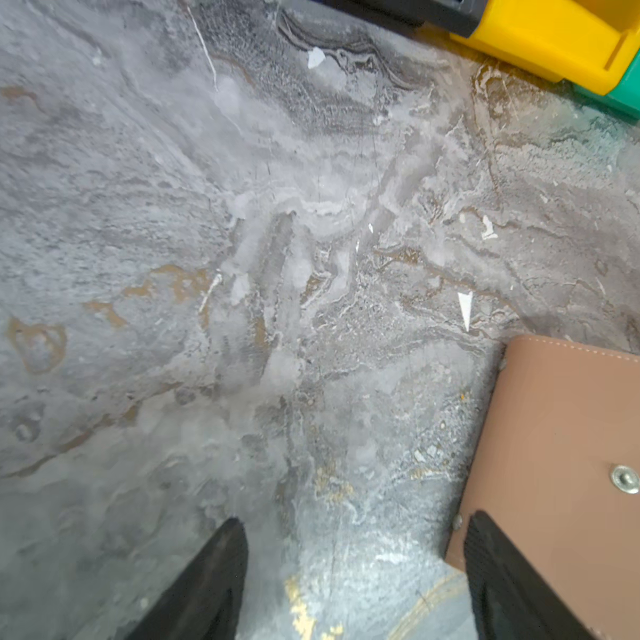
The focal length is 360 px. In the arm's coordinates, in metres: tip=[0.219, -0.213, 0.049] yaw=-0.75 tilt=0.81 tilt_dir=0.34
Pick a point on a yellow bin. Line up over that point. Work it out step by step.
Yellow bin: pixel (577, 41)
Going straight down, the gripper lands at: (301, 506)
Gap right in the picture ≈ 0.141 m
Gap up in the picture ≈ 0.223 m
Picture right, in the arm's axes = (cos(yaw), sin(yaw)) = (cos(-0.75), sin(-0.75)) = (0.732, -0.682)
Picture up, in the arm's axes = (-sin(yaw), cos(yaw)) = (0.682, 0.732)
Move = gap right * picture right + gap up * picture up = 0.141 * (0.732, -0.682) + 0.223 * (0.682, 0.732) = (0.255, 0.067) m
Target = tip + move = (0.219, -0.213) + (0.255, 0.067) = (0.474, -0.146) m
Distance to move = sqrt(0.255^2 + 0.067^2) = 0.264 m
Lined up before moving (within 0.02 m)? 0.264 >= 0.02, so no
